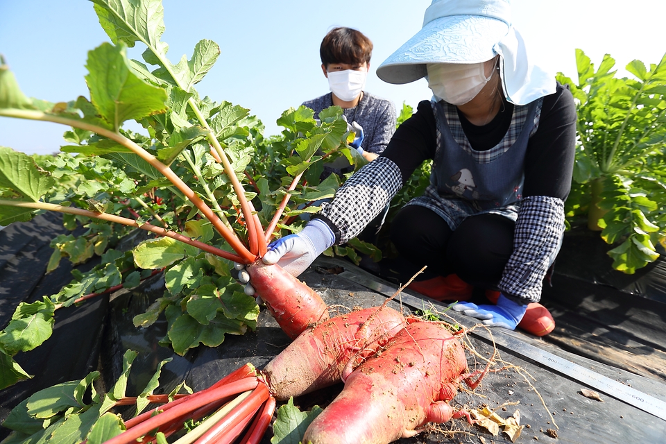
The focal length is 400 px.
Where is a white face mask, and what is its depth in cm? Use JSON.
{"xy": [456, 81], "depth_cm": 85.5}
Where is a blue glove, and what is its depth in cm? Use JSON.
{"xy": [294, 251], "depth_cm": 81.2}
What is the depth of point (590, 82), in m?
1.352
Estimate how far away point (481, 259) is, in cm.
97.5
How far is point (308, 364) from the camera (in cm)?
64.4
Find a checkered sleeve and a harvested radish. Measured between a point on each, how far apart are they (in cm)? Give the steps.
Checkered sleeve: pixel (533, 247), depth: about 88.2 cm
Harvested radish: pixel (329, 351), depth: about 66.4 cm
Offset across the image: about 47.3 cm
Depth offset = 88.2 - 66.4 = 21.8 cm
Straight-line distance = sqrt(offset across the image^2 + depth offset^2) = sqrt(47.3^2 + 21.8^2) = 52.1 cm
